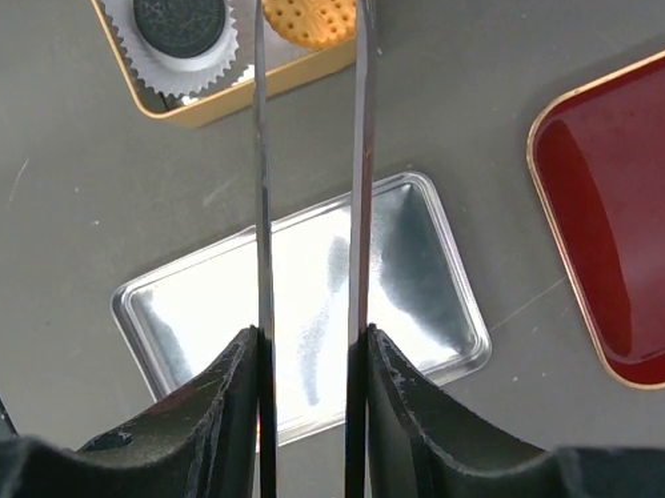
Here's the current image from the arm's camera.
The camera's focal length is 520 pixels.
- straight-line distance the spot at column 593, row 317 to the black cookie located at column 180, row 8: 27.4 centimeters
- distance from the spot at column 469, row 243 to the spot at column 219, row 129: 15.3 centimeters
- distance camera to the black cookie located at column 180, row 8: 26.4 centimeters
